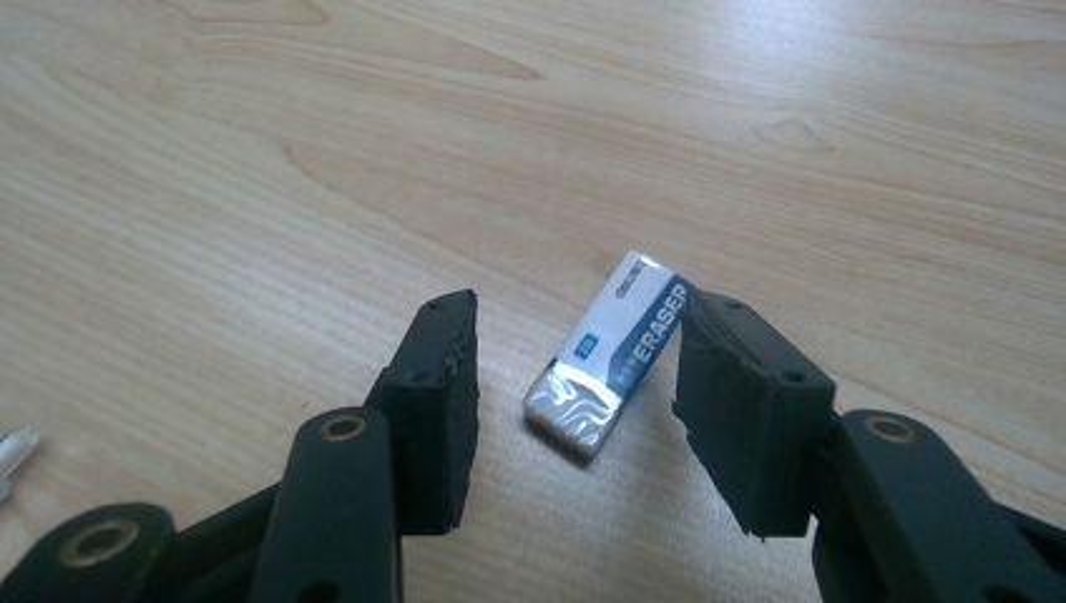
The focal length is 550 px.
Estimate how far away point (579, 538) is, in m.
0.108
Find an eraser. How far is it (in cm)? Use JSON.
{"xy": [587, 383], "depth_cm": 11.0}
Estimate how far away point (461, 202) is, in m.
0.142
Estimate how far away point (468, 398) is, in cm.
8.6
